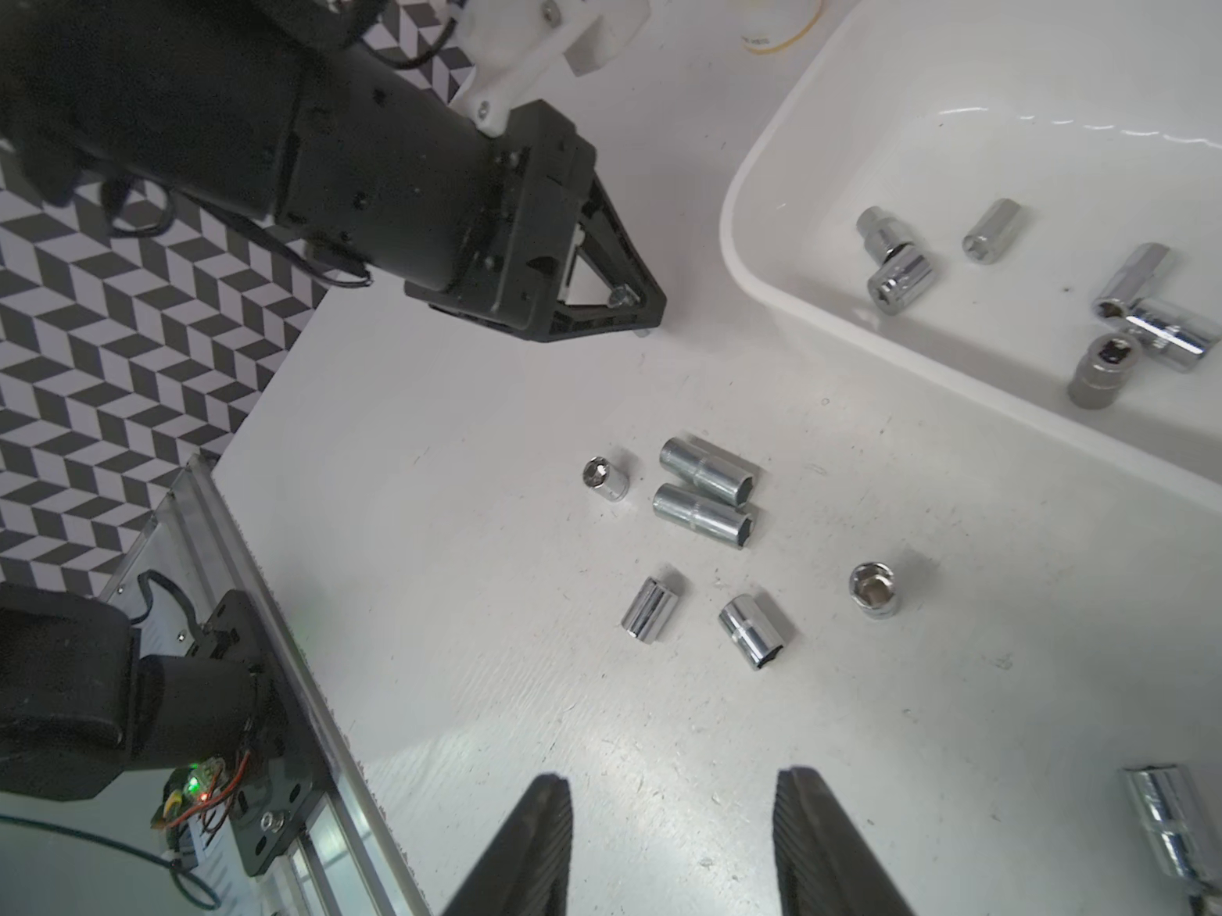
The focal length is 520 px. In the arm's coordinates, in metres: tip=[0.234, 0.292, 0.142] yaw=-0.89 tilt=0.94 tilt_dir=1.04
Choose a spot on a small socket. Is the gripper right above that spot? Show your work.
Small socket: at (994, 232)
Spot straight below the gripper: (783, 751)
Gap right in the picture ≈ 0.108 m
Gap up in the picture ≈ 0.186 m
Picture right, in the arm's axes = (cos(yaw), sin(yaw)) = (cos(-0.89), sin(-0.89)) = (0.629, -0.777)
Picture up, in the arm's axes = (-sin(yaw), cos(yaw)) = (0.777, 0.629)
Move = gap right × picture right + gap up × picture up = 0.108 × (0.629, -0.777) + 0.186 × (0.777, 0.629) = (0.212, 0.033) m
Target = tip + move = (0.234, 0.292) + (0.212, 0.033) = (0.446, 0.325) m
Length of the move = √(0.212² + 0.033²) = 0.215 m
Lined up (within 0.02 m)? 0.215 ≥ 0.02, so no
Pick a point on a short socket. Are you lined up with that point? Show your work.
Short socket: at (1109, 363)
Spot straight below the gripper: (783, 751)
Gap right in the picture ≈ 0.127 m
Gap up in the picture ≈ 0.119 m
Picture right, in the arm's axes = (cos(yaw), sin(yaw)) = (cos(-0.89), sin(-0.89)) = (0.629, -0.777)
Picture up, in the arm's axes = (-sin(yaw), cos(yaw)) = (0.777, 0.629)
Move = gap right × picture right + gap up × picture up = 0.127 × (0.629, -0.777) + 0.119 × (0.777, 0.629) = (0.172, -0.024) m
Target = tip + move = (0.234, 0.292) + (0.172, -0.024) = (0.406, 0.268) m
Length of the move = √(0.172² + (-0.024)²) = 0.174 m
Lined up (within 0.02 m)? 0.174 ≥ 0.02, so no
